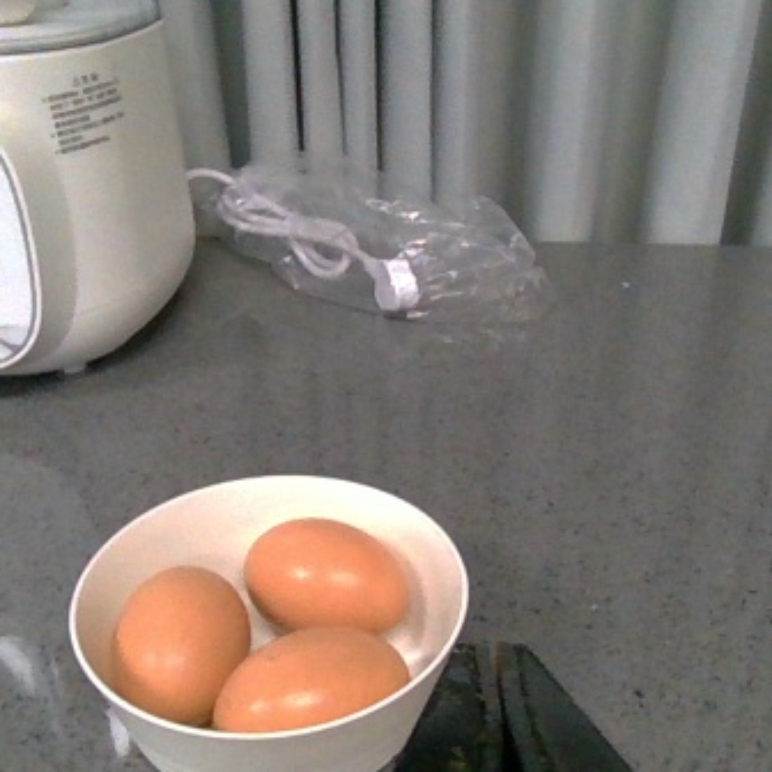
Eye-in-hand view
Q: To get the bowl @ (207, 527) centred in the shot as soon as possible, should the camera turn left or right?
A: left
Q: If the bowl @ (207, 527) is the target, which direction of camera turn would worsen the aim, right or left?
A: right
